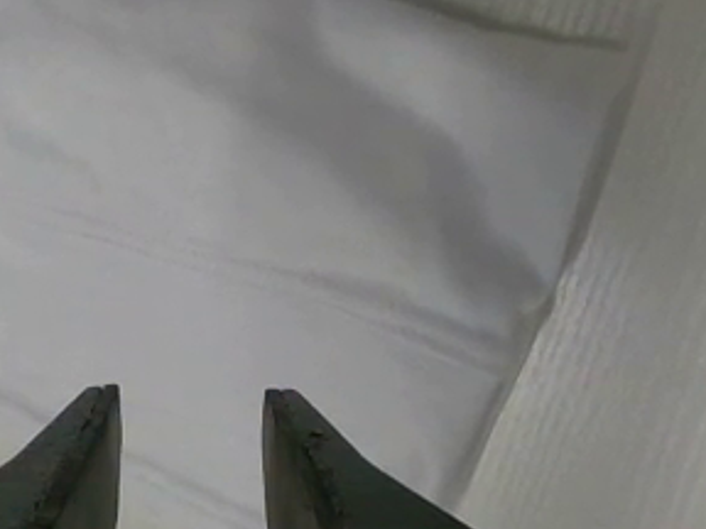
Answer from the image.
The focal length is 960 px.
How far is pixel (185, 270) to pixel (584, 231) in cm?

11 centimeters

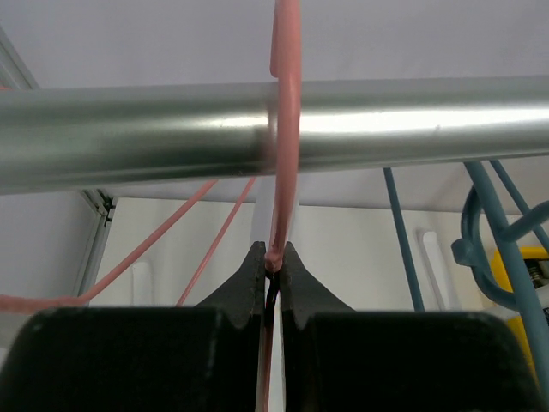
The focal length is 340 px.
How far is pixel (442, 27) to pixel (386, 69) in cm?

7 centimeters

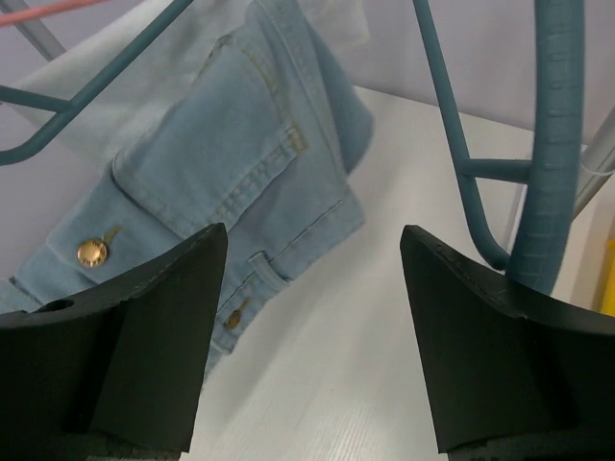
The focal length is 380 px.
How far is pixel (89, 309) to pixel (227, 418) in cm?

48 centimeters

